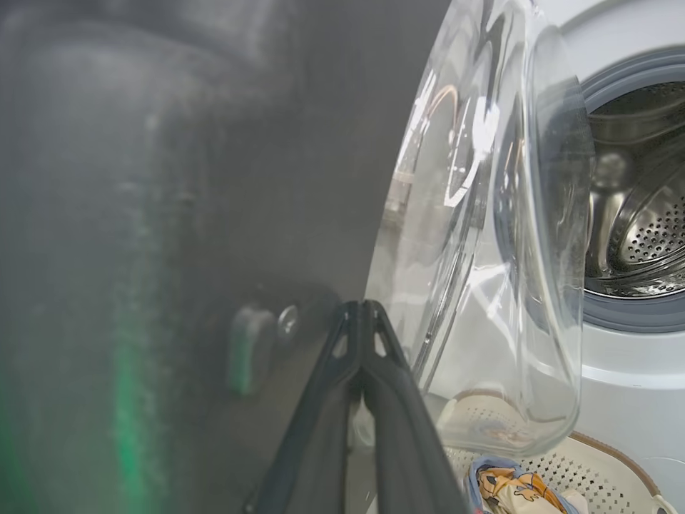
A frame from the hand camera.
- how far is it point (604, 378) to point (613, 260)
[centimetres] A rough figure will do.
- approx 32cm
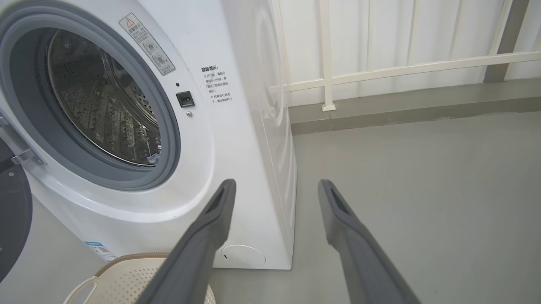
- how far is it point (156, 203) to point (482, 262)
[centimetres] A rough figure will do.
- approx 70cm
